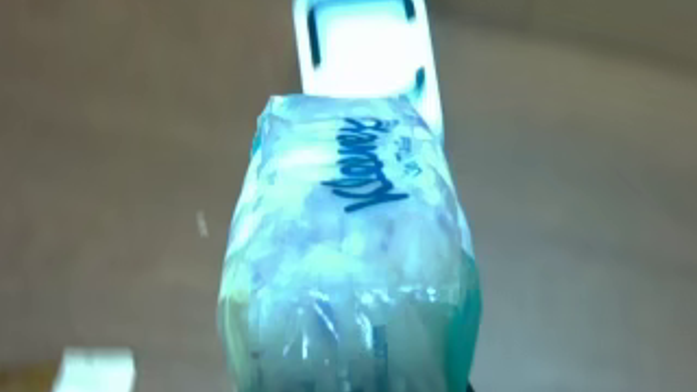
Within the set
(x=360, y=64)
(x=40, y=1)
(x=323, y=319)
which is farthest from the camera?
(x=40, y=1)

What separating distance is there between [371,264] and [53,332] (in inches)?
18.00

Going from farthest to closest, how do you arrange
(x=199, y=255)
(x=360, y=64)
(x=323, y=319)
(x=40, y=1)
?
(x=40, y=1), (x=199, y=255), (x=360, y=64), (x=323, y=319)

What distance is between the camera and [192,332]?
476mm

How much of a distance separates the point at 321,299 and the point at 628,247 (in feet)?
1.486

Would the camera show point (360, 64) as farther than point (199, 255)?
No

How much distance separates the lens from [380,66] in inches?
17.93

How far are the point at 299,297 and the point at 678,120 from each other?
1.674ft

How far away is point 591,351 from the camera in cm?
45.8

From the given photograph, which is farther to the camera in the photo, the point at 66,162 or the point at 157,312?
the point at 66,162

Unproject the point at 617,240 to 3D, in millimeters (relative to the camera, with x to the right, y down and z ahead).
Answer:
(185, 30, 483)

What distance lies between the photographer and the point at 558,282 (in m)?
0.475

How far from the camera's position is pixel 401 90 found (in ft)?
1.490

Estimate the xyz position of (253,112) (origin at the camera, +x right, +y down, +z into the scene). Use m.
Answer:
(-0.070, -0.064, 0.532)

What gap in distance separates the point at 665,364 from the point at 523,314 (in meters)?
0.093

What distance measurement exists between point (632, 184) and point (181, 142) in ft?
1.076

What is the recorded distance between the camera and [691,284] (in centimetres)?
46.9

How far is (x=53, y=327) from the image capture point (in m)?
0.482

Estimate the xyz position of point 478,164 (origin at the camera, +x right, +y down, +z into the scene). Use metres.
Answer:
(0.094, -0.023, 0.508)

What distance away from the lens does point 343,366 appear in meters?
0.071

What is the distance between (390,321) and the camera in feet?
0.237

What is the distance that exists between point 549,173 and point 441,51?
128 mm

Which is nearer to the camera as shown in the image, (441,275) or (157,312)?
(441,275)
